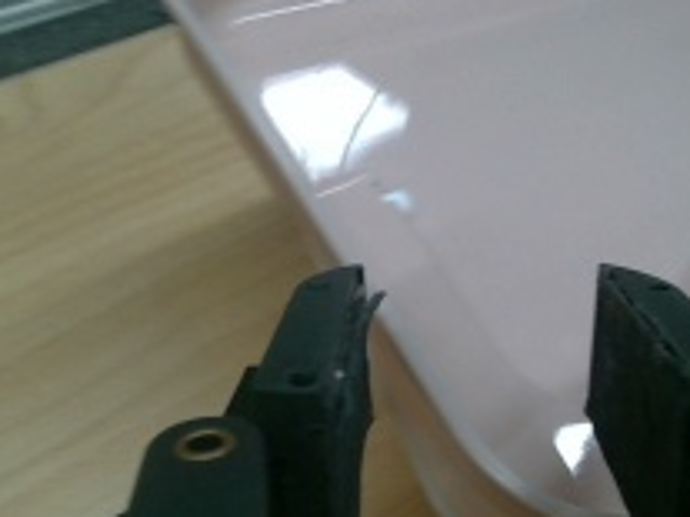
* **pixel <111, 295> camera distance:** 9.1 in
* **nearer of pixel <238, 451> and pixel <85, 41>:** pixel <238, 451>
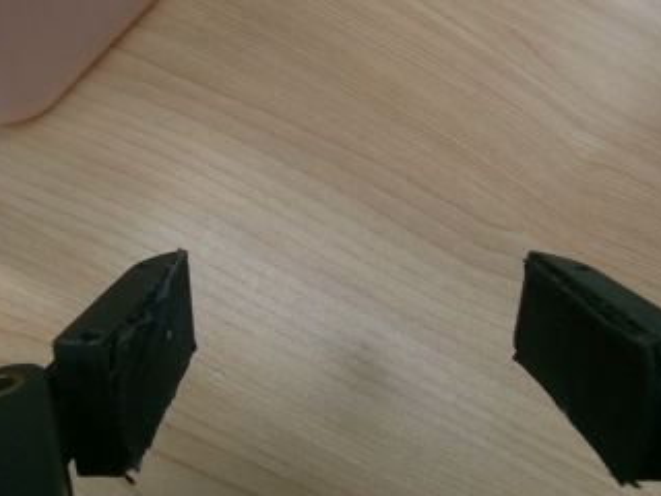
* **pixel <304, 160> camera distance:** 6.6 in
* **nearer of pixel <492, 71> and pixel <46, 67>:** pixel <46, 67>
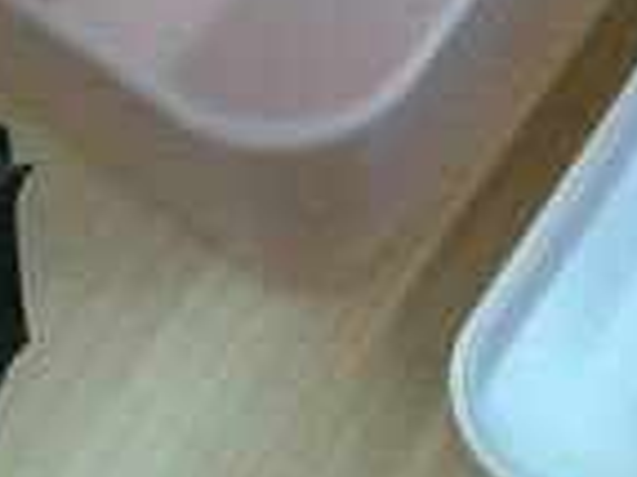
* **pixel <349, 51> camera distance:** 11.1 in
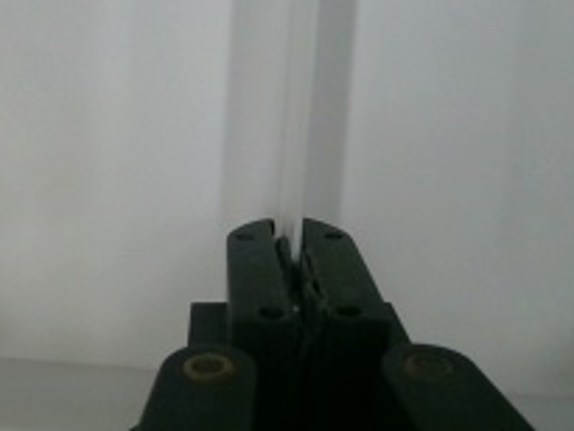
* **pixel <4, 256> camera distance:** 7.3 in
